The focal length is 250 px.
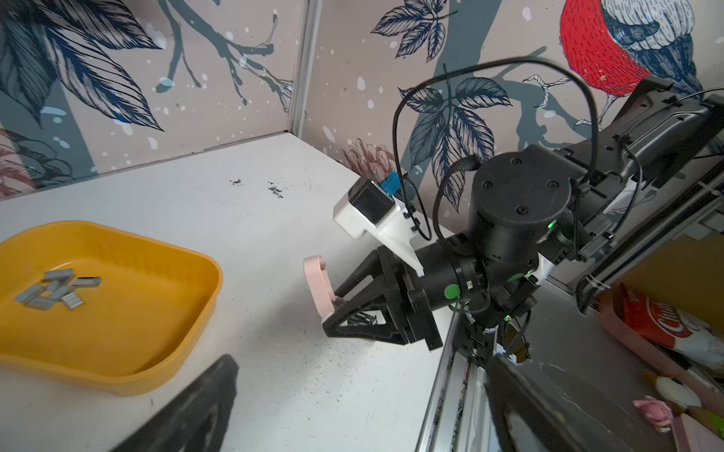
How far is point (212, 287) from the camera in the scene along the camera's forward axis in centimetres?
37.1

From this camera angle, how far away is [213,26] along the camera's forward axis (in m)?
0.587

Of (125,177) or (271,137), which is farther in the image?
(271,137)

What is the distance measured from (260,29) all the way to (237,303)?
666 millimetres

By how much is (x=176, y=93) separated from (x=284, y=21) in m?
0.359

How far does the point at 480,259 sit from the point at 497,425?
0.489ft

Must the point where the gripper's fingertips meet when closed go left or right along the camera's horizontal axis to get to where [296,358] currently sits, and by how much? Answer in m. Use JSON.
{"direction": "left", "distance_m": 0.091}

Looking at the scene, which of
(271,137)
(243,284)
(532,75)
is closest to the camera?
(243,284)

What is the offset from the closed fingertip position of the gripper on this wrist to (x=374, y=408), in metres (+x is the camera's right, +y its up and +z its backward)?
(0.020, -0.192, -0.256)

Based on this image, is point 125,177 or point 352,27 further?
point 352,27

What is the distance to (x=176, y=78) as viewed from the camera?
22.64 inches

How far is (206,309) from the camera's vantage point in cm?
31.2

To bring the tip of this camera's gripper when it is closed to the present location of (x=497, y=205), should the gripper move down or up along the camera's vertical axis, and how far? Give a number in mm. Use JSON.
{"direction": "up", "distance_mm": 60}

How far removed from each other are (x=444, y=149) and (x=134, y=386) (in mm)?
740

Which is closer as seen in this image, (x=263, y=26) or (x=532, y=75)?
(x=532, y=75)

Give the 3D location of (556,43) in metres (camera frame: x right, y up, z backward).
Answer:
(0.400, 0.337, -0.518)

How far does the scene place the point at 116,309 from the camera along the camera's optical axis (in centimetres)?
33.9

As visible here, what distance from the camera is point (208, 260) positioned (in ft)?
1.189

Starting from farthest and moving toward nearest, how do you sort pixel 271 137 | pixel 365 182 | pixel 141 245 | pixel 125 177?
1. pixel 271 137
2. pixel 125 177
3. pixel 141 245
4. pixel 365 182

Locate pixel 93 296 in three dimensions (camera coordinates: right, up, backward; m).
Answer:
(-0.358, -0.096, -0.341)

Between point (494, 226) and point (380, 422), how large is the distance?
30.8 cm

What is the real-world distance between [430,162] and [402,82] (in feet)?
0.730

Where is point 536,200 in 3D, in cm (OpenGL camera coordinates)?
(11.3, 1.2, -16.3)

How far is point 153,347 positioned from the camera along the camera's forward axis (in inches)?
12.67

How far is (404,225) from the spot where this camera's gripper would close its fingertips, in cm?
14.5

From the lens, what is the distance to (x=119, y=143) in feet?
1.770

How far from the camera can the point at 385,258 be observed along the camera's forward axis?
0.249m
